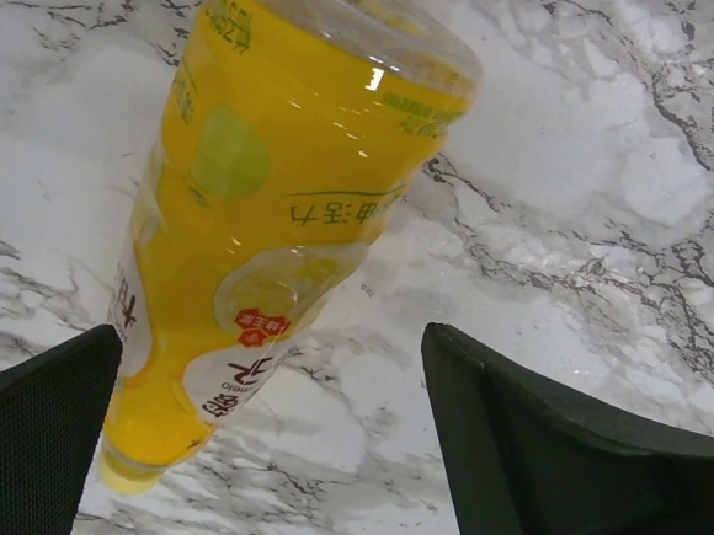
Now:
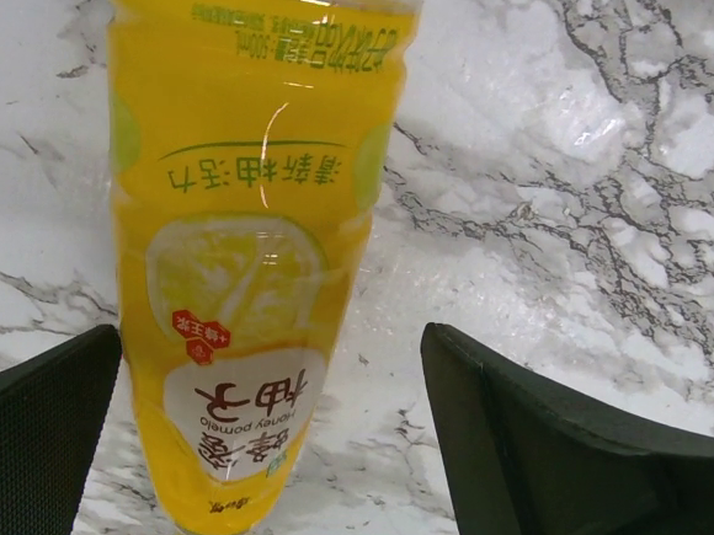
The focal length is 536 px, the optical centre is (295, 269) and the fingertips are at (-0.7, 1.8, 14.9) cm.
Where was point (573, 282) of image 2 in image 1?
[641, 334]
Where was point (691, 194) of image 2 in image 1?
out of view
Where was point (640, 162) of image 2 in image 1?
out of view
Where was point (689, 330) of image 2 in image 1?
out of view
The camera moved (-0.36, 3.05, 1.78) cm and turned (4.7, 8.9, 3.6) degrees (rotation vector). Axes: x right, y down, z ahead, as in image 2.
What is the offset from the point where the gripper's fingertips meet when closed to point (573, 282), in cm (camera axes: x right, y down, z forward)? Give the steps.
Match in image 1: (641, 334)
Lens distortion: small
With the camera's turn undone = (641, 334) rotated by (-4.7, -8.9, -3.6) degrees = (540, 354)
Parallax in y = 354 - 282 = 72 px
Pixels from centre = 354 - 269 = 85 px
Depth = (focal length * move down - pixels from centre * move ahead) / parallax = (536 * 3.05 - 85 * 1.78) / 72 = (1634.8 - 151.3) / 72 = 1483.5 / 72 = 20.6 cm
Right of the camera = (x - centre x) * depth / focal length = (573 - 295) * 20.6 / 536 = 10.7 cm
Down from the camera = (y - centre y) * depth / focal length = (282 - 269) * 20.6 / 536 = 0.5 cm
Offset = (right, down, depth) - fingertips = (10.7, 0.5, 20.6) - (-0.7, 1.8, 14.9) = (11.4, -1.3, 5.7) cm
Between the fingers? no
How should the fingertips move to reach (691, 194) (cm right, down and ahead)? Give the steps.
Match in image 1: out of view, so can't triangulate
Estimated depth: about 19.1 cm
Right of the camera: about 14.3 cm
Down from the camera: about -2.7 cm
Offset = (right, down, depth) - fingertips = (14.3, -2.7, 19.1) - (-0.7, 1.8, 14.9) = (15.0, -4.5, 4.2) cm
Between the fingers? no
